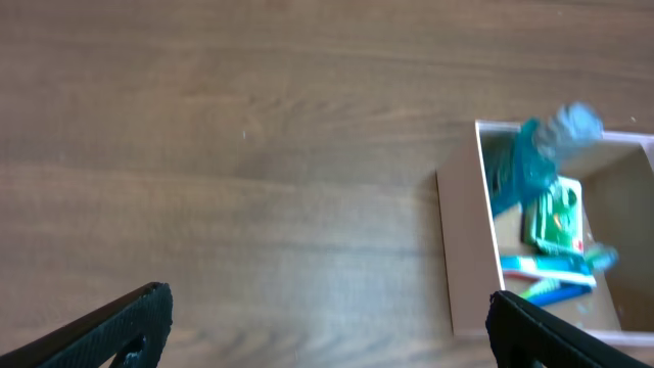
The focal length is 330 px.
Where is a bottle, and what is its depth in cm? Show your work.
Pixel: (523, 157)
Edges: (521, 128), (555, 180)
Size in pixels = sqrt((555 - 521)^2 + (180 - 128)^2) = 62 px
Physical size: about 5.2 cm
Distance from the camera = focal length * physical size / size in pixels = 330 * 5.2 / 62 = 27.7 cm
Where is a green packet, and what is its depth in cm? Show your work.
Pixel: (553, 225)
Edges: (524, 215), (581, 215)
Size in pixels = 581 - 524 = 57 px
Physical size: about 5.9 cm
Distance from the camera = focal length * physical size / size in pixels = 330 * 5.9 / 57 = 34.2 cm
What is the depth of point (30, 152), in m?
0.378
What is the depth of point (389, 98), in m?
0.450
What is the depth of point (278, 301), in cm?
33.3
